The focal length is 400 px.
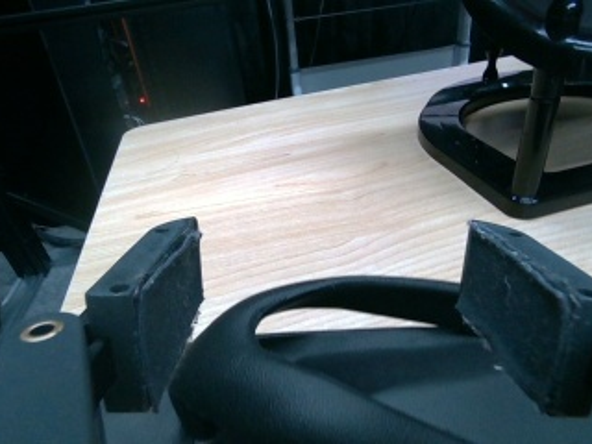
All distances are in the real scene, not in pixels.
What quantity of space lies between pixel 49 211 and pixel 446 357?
54.11 inches

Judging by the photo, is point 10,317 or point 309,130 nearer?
point 309,130

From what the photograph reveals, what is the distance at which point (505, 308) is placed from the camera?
0.085 metres

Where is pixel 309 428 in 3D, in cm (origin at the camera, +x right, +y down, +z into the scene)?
(0.4, 5.5, 10.7)

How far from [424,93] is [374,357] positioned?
0.414 m

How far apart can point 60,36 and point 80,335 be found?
1331 mm

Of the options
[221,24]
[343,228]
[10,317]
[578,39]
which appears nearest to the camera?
[578,39]

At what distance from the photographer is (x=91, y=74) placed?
4.038 feet

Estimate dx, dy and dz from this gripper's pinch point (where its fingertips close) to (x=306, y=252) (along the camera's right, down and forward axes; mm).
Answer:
(-2, 13, 152)

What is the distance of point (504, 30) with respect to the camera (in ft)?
0.735

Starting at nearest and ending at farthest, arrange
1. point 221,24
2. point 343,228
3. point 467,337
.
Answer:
point 467,337
point 343,228
point 221,24

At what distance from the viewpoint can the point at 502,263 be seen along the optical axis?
0.283 feet

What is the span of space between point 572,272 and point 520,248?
0.47 inches

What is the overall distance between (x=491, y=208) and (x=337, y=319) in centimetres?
14.5

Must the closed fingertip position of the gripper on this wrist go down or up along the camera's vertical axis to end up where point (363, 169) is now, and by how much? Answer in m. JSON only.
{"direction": "up", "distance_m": 0.053}

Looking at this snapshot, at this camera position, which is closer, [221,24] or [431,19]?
[221,24]

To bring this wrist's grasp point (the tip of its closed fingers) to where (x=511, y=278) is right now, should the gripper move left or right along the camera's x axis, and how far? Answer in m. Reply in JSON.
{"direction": "right", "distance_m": 0.036}

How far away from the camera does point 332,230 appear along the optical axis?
28.2 centimetres

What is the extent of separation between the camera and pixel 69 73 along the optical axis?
1152 millimetres

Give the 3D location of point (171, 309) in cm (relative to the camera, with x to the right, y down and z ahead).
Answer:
(-2.6, 1.9, 8.4)

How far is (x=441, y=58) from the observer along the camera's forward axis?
185.1cm

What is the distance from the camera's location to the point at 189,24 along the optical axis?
1596mm

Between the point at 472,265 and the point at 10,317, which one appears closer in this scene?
the point at 472,265

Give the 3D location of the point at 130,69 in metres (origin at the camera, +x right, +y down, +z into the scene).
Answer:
(-0.743, -0.685, 1.792)

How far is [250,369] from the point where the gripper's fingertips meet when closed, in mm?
44

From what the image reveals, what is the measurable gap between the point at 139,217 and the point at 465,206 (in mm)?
253

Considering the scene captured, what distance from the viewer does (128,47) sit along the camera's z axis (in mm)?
1764
